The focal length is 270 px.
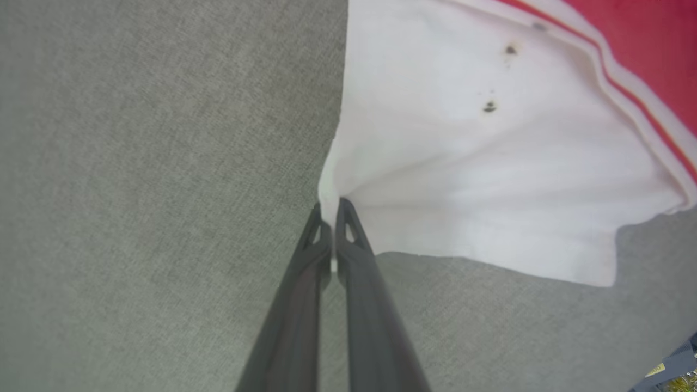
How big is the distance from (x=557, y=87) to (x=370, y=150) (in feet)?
0.255

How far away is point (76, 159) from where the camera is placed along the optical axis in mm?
131

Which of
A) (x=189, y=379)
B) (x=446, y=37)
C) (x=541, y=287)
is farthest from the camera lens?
(x=189, y=379)

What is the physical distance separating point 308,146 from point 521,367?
0.158 m

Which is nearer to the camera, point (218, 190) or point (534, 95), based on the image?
point (534, 95)

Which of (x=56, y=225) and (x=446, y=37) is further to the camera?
(x=56, y=225)

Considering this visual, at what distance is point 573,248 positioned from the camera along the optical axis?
0.389 feet

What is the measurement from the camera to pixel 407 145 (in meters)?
0.108

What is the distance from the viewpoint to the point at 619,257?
119 mm

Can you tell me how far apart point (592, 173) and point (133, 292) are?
231mm

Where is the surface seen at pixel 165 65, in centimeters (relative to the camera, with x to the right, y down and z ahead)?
(-7.9, -5.4, 11.4)

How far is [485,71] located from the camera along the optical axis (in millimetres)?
102

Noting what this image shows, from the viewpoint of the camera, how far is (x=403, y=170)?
11.3 cm

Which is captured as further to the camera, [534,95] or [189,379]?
[189,379]

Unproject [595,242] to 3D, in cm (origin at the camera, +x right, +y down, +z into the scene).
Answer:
(11.5, 2.5, 11.7)

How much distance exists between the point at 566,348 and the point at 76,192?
270mm

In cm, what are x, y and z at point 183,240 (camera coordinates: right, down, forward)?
(-8.0, 2.6, 13.1)

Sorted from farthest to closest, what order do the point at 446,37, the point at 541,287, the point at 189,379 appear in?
the point at 189,379, the point at 541,287, the point at 446,37

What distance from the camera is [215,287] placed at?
13.4 centimetres

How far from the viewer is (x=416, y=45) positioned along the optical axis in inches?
4.06

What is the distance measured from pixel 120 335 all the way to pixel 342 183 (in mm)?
164

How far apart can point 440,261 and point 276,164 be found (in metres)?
0.086

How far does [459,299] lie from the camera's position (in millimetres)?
125
